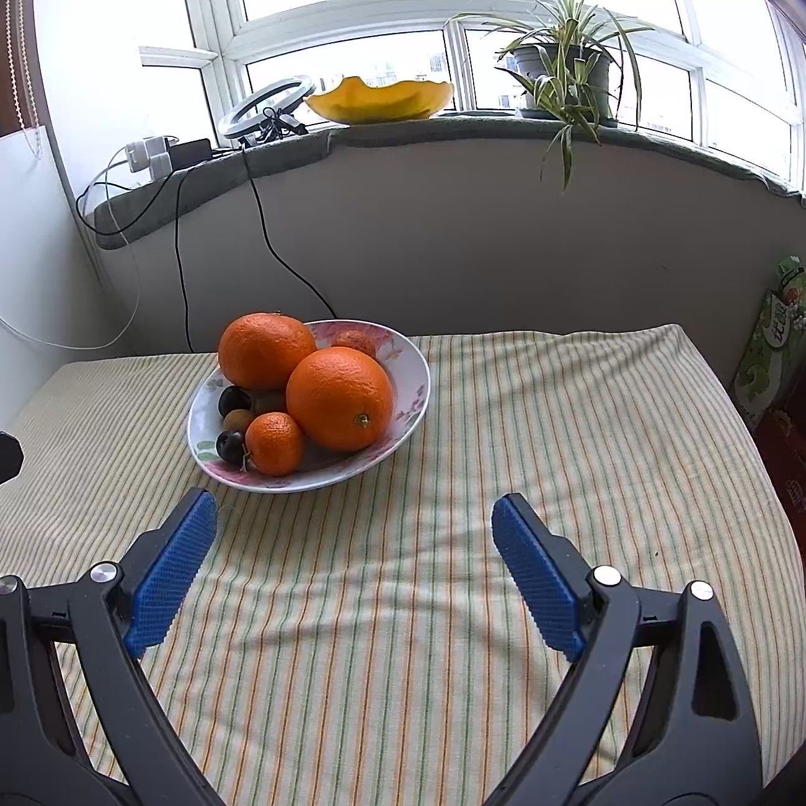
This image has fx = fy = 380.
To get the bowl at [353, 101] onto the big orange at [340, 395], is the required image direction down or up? down
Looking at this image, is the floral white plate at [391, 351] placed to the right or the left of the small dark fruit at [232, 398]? right
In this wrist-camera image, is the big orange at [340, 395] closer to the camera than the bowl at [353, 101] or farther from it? closer
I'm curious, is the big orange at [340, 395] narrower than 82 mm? yes
